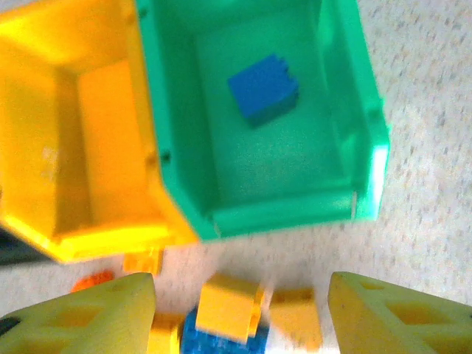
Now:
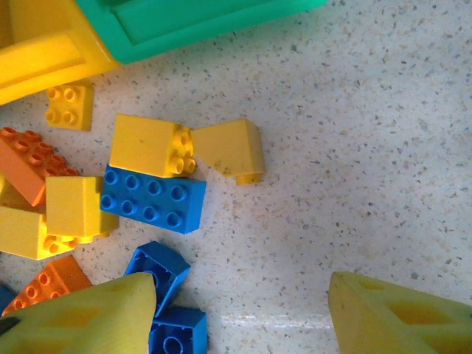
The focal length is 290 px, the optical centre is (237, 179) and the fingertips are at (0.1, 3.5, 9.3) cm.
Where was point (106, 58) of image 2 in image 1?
[195, 242]
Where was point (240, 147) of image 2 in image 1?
[311, 322]
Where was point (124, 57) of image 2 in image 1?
[210, 242]
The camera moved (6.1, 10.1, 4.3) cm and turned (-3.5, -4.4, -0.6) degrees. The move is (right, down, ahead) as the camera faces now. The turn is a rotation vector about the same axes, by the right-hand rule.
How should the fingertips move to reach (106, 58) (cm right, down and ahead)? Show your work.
Same point in image 1: (195, 242)
Lens distortion: small
Corrected for the turn = (195, 242) rotated by (3.5, 4.4, 0.6) degrees = (217, 223)
Disparity in y = 223 - 58 = 165 px
Pixels from centre = 223 - 179 = 44 px
Depth = (focal length * move down - pixels from centre * move ahead) / disparity = (290 * 10.1 - 44 * 4.3) / 165 = (2929 - 189.2) / 165 = 2739.8 / 165 = 16.6 cm
Right of the camera = (x - centre x) * depth / focal length = (106 - 237) * 16.6 / 290 = -7.5 cm
Down from the camera = (y - centre y) * depth / focal length = (58 - 179) * 16.6 / 290 = -6.9 cm
From the fingertips = (right, down, depth) - fingertips = (-7.5, -6.9, 16.6) - (0.1, 3.5, 9.3) = (-7.6, -10.4, 7.3) cm
Between the fingers? no
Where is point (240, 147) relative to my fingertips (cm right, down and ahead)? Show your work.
Same point in image 1: (311, 322)
Lens distortion: small
Corrected for the turn = (311, 322) rotated by (3.5, 4.4, 0.6) degrees = (331, 304)
Disparity in y = 304 - 147 = 157 px
Pixels from centre = 304 - 179 = 125 px
Depth = (focal length * move down - pixels from centre * move ahead) / disparity = (290 * 10.1 - 125 * 4.3) / 157 = (2929 - 537.5) / 157 = 2391.5 / 157 = 15.2 cm
Right of the camera = (x - centre x) * depth / focal length = (240 - 237) * 15.2 / 290 = 0.2 cm
Down from the camera = (y - centre y) * depth / focal length = (147 - 179) * 15.2 / 290 = -1.7 cm
From the fingertips = (right, down, depth) - fingertips = (0.2, -1.7, 15.2) - (0.1, 3.5, 9.3) = (0.1, -5.2, 5.9) cm
Between the fingers? no
